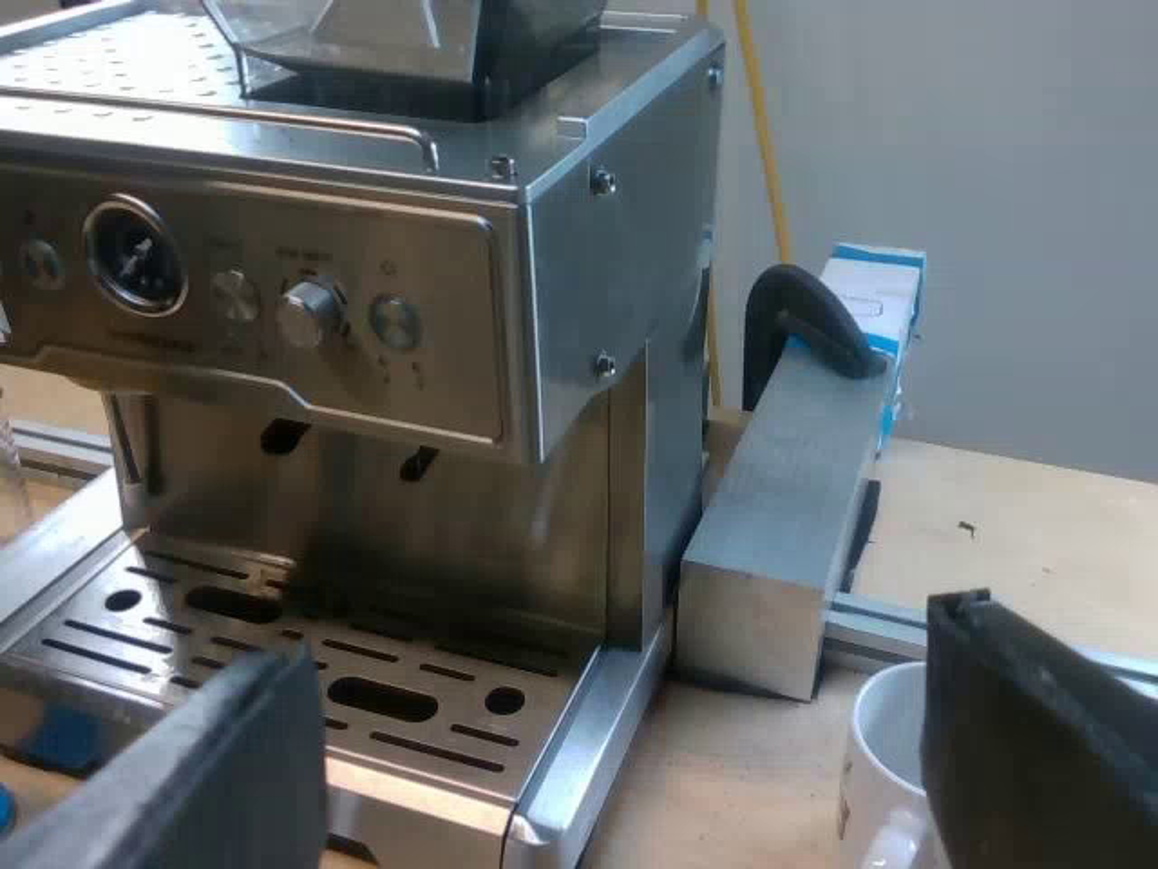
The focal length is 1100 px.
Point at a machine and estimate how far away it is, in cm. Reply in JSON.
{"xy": [380, 306], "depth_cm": 37.4}
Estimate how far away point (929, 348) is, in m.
1.263
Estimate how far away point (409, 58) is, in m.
0.399
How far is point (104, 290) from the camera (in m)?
0.414
